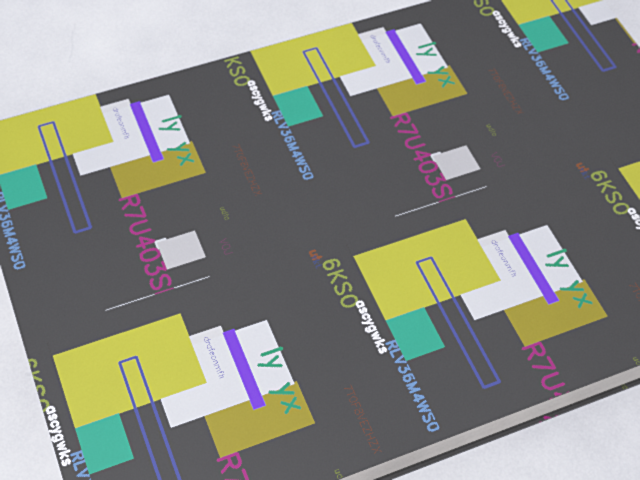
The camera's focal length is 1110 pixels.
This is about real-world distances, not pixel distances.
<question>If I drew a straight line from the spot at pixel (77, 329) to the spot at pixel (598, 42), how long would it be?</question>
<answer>I'd say 189 millimeters.</answer>
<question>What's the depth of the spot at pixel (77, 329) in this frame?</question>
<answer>It's 295 millimeters away.</answer>
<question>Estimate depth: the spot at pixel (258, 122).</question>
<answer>337 millimeters, roughly.</answer>
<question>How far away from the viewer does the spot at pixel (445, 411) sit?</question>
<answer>I'd estimate 284 millimeters.</answer>
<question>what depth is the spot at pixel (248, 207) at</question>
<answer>The spot at pixel (248, 207) sits about 319 millimeters away.</answer>
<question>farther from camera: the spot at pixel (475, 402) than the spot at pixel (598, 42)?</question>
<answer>no</answer>
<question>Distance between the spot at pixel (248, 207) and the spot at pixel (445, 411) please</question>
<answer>It's about 83 millimeters.</answer>
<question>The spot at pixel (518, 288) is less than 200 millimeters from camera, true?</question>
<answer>no</answer>
